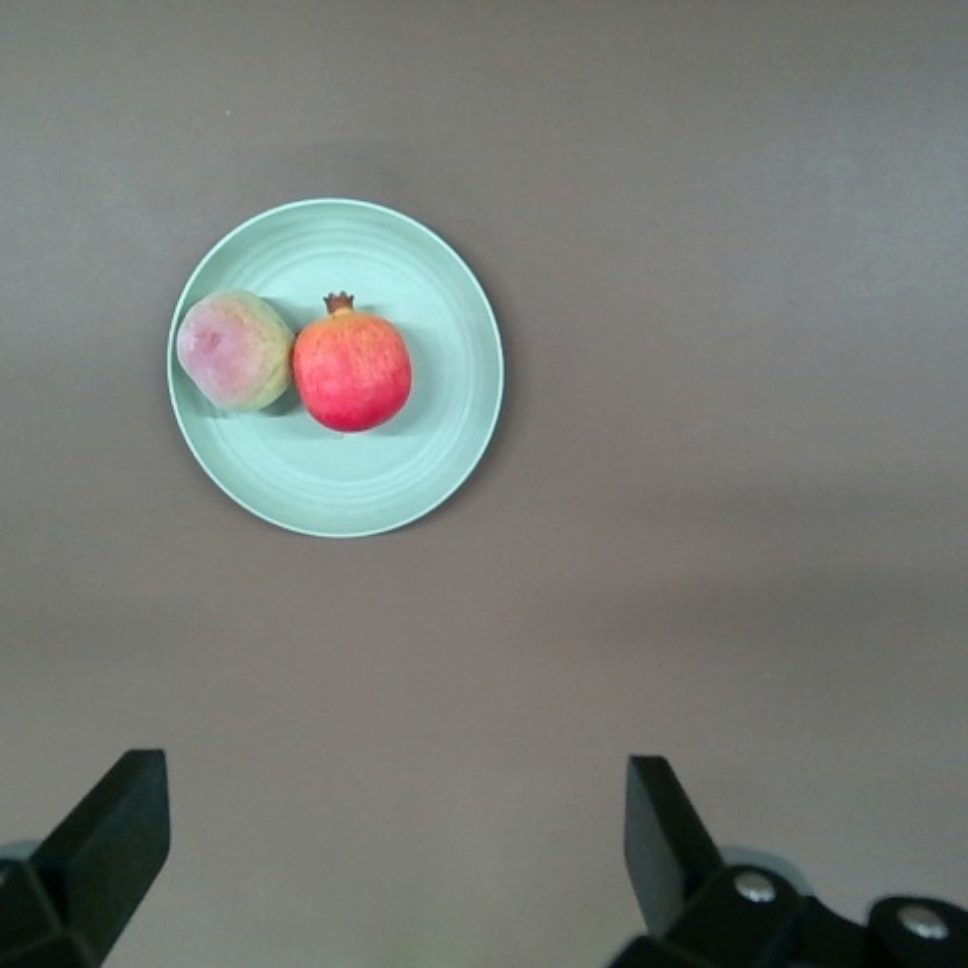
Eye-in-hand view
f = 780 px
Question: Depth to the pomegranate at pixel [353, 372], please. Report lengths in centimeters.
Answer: around 47.5 cm

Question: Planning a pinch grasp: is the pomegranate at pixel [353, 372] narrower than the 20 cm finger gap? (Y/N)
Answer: Y

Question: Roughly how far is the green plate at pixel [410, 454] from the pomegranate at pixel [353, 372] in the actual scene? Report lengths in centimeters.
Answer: around 9.5 cm

